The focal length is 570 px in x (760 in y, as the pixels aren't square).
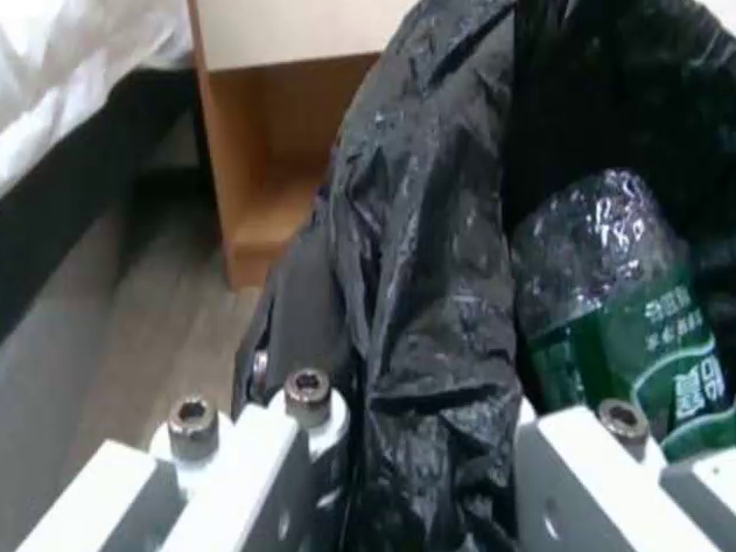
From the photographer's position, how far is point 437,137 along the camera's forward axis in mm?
124

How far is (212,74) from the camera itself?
77.5 centimetres

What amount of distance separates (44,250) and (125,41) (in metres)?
0.189

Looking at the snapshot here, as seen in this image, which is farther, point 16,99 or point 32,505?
point 32,505

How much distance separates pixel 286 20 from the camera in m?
0.730

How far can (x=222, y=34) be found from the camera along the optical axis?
0.741m

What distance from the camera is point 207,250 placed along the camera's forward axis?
3.243 feet

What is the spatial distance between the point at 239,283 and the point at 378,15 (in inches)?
14.95

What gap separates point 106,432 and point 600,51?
674 millimetres

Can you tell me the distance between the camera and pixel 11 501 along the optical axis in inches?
19.10

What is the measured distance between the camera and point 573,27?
0.560ft

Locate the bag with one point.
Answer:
(427, 298)

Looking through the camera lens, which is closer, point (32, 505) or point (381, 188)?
point (381, 188)

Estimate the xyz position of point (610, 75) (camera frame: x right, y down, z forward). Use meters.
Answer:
(0.077, -0.048, 0.184)

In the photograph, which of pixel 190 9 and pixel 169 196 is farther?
pixel 169 196

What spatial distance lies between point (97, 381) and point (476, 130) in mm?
757

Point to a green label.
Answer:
(632, 334)

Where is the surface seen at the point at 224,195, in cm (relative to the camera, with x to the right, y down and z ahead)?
(-21.8, -9.1, 84.2)

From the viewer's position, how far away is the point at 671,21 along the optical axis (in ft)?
0.585
